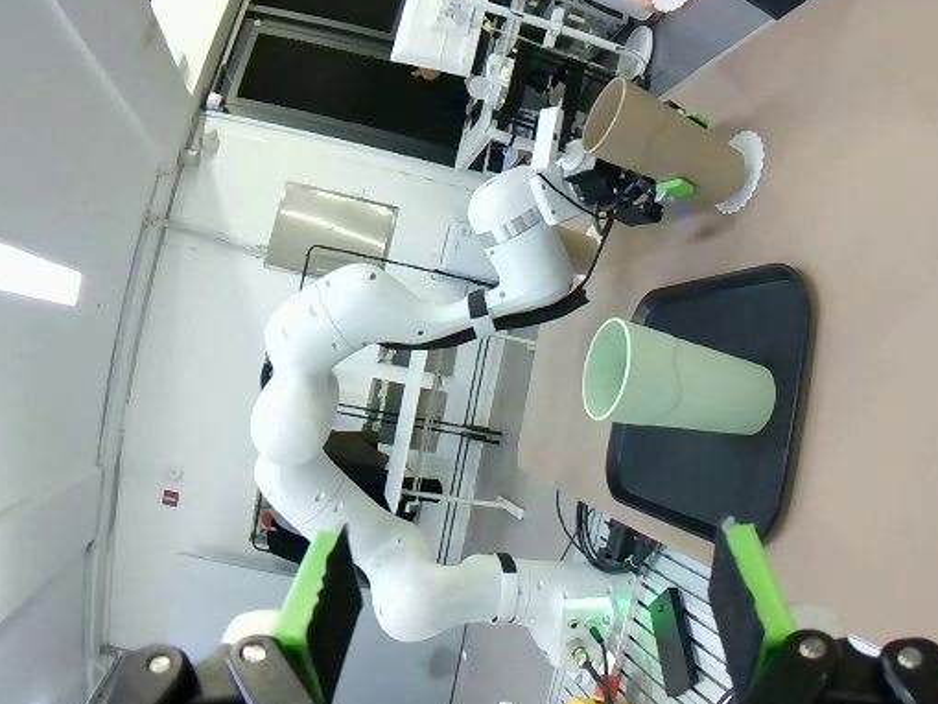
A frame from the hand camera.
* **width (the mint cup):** 7 centimetres
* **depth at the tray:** 66 centimetres
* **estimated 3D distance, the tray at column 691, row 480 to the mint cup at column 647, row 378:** 21 centimetres
